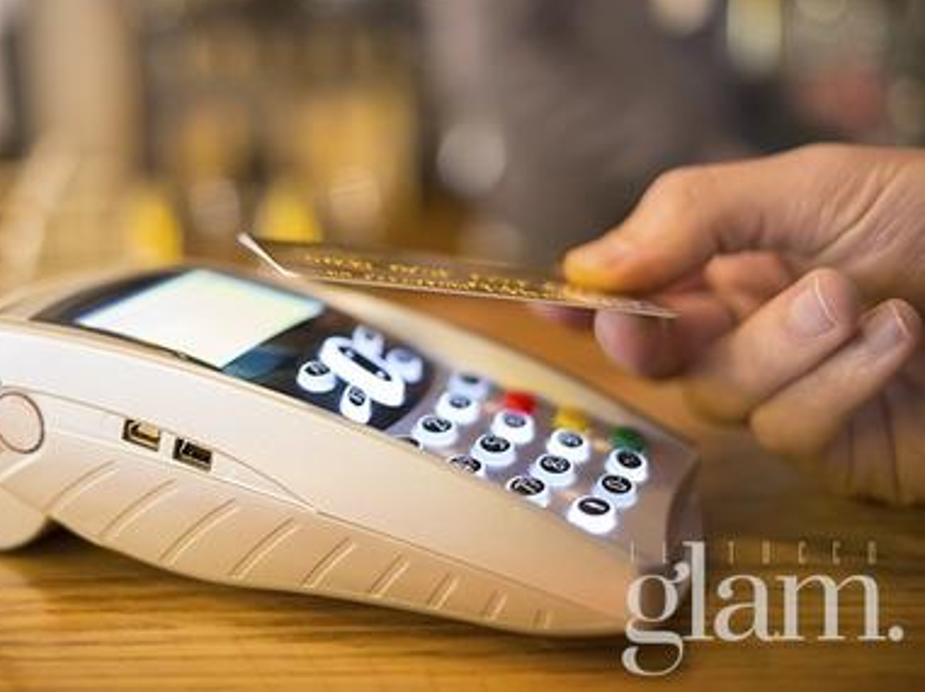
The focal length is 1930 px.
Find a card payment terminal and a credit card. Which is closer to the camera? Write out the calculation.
Card payment terminal: pixel (299, 447), depth: about 35.0 cm
Credit card: pixel (438, 273), depth: about 39.5 cm
Comparison: 35.0 < 39.5
Closer to the camera: card payment terminal
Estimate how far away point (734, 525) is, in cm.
39.7
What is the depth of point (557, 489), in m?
0.356
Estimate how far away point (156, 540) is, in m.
0.361
